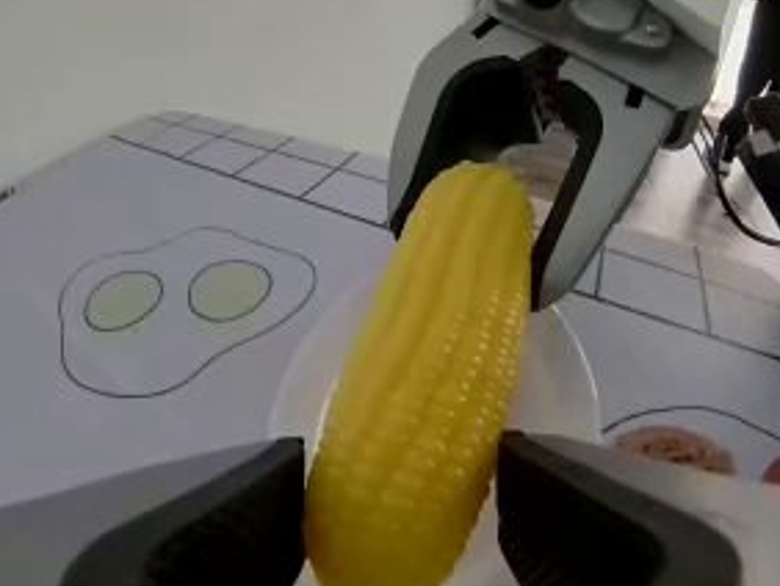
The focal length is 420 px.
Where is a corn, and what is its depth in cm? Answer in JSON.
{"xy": [421, 404], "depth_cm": 9.4}
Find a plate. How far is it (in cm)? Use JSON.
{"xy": [557, 410], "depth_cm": 15.8}
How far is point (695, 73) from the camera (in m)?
0.12
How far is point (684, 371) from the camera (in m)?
0.18
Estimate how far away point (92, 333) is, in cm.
18.5
